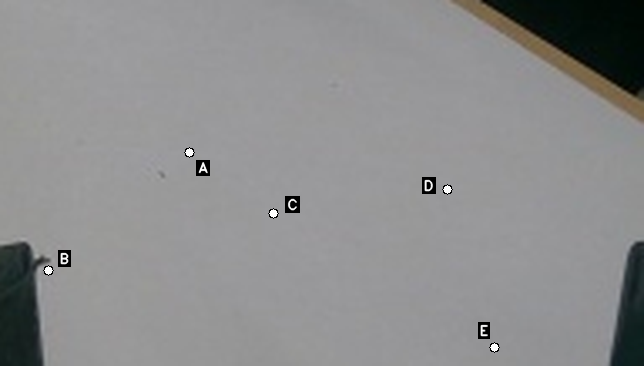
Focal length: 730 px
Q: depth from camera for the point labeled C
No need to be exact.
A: 24 centimeters
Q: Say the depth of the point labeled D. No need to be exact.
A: 29 centimeters
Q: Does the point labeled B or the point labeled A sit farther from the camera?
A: the point labeled A
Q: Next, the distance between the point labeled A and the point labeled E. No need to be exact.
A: 12 centimeters
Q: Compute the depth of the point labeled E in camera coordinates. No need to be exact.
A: 23 centimeters
